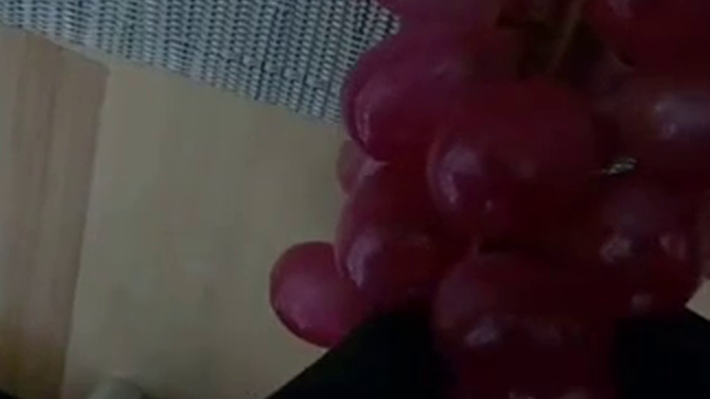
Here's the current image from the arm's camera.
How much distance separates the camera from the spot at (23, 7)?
The depth is 139 mm.
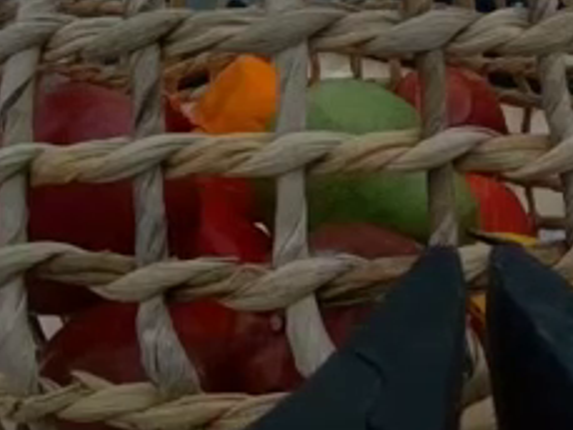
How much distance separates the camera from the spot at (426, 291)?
The depth is 90 mm.
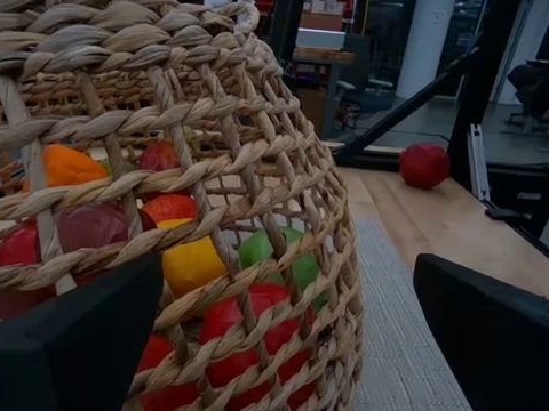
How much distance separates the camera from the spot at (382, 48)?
The depth is 5462 mm.
